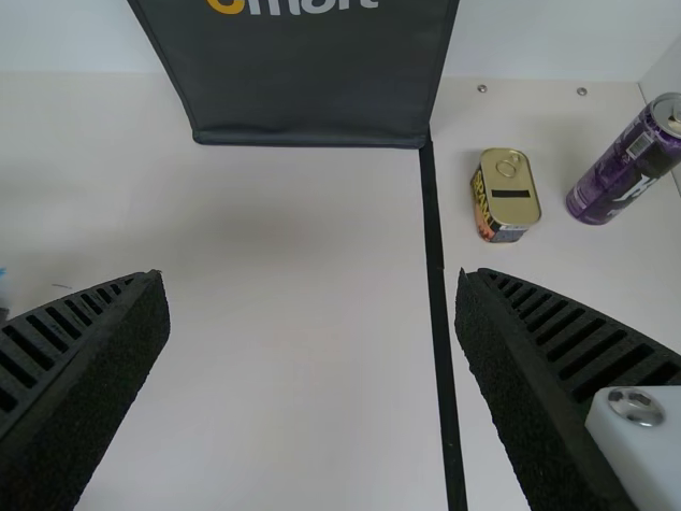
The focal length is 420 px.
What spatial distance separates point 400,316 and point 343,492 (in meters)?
0.176

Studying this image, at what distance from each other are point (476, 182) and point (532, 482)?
1.517 feet

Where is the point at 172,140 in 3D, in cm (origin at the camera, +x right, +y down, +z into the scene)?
(-22.0, -15.0, 55.0)

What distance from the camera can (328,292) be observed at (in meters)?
0.463

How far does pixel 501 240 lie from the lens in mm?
479

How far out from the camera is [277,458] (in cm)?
39.3

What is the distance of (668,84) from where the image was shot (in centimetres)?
55.1

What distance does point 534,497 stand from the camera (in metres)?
0.072

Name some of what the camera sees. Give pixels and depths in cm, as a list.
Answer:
- purple can (625, 164): 40.5 cm

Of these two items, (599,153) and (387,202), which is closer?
(387,202)

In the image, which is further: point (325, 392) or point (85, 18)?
point (85, 18)

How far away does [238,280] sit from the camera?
1.536ft

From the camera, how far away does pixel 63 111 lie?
57.0 cm

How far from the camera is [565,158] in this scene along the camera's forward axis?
0.542 metres

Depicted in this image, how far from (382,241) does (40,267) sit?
1.278ft

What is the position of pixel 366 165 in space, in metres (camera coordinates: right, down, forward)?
(0.033, -0.114, 0.535)

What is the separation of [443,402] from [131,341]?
1.234ft

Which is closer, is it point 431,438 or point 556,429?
point 556,429
